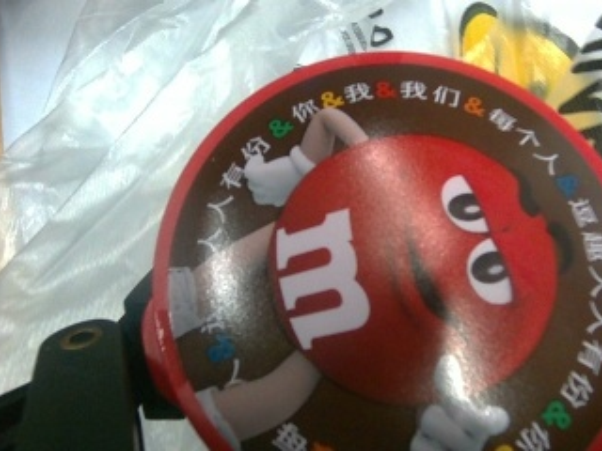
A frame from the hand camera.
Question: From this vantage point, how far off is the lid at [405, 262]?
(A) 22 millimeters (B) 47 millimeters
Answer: B

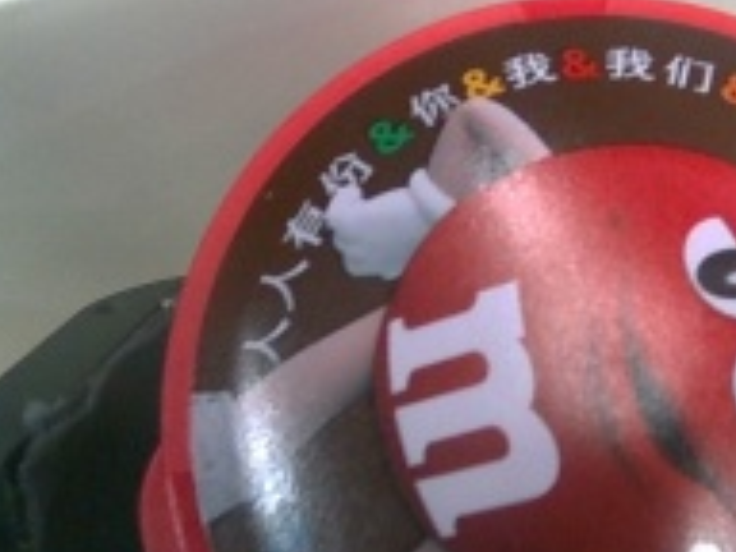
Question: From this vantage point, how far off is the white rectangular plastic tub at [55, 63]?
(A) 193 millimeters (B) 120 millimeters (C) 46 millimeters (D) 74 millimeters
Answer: D

